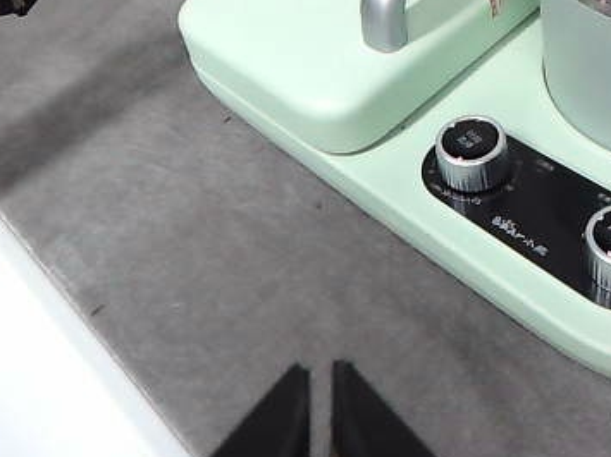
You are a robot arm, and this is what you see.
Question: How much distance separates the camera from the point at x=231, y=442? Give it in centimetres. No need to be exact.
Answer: I'd estimate 10 cm.

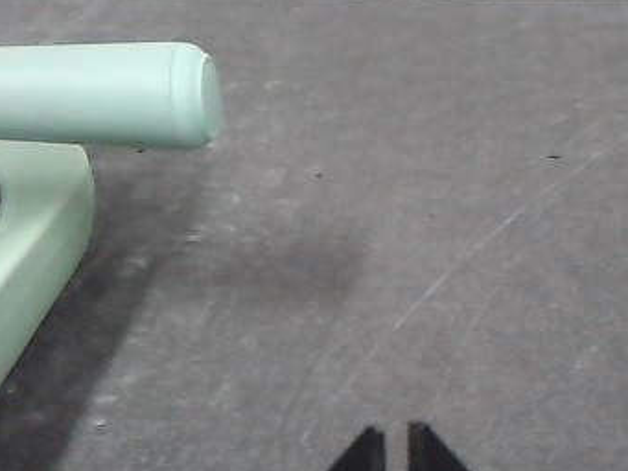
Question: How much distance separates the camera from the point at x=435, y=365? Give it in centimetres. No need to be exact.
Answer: I'd estimate 31 cm.

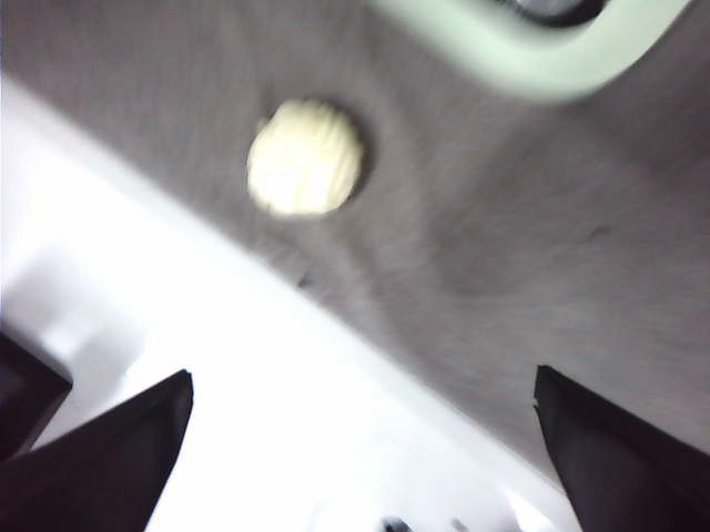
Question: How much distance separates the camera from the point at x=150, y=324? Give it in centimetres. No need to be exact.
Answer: I'd estimate 29 cm.

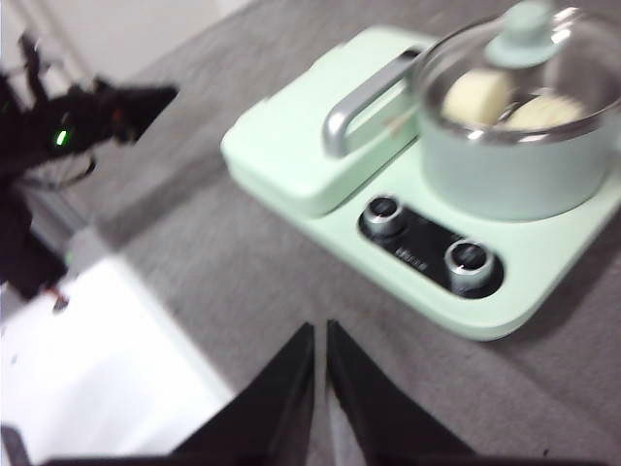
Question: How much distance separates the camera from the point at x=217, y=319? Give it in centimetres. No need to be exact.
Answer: I'd estimate 43 cm.

